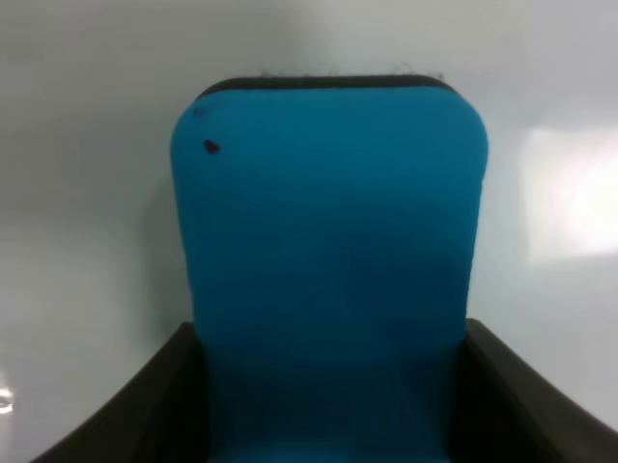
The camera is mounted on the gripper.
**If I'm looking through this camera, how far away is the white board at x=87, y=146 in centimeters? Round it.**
From the look of it, the white board at x=87, y=146 is 17cm from the camera.

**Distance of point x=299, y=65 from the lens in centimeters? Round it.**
The camera depth at point x=299, y=65 is 16cm.

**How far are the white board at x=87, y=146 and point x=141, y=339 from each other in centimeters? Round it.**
The direct distance between the white board at x=87, y=146 and point x=141, y=339 works out to 6cm.

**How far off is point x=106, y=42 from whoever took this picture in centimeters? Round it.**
In camera coordinates, point x=106, y=42 has a depth of 16cm.

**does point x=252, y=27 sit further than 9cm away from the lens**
Yes

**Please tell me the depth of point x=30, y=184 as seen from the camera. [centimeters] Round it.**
In this image, the depth of point x=30, y=184 is roughly 17cm.

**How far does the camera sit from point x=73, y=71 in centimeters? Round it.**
The depth of point x=73, y=71 is 16cm.

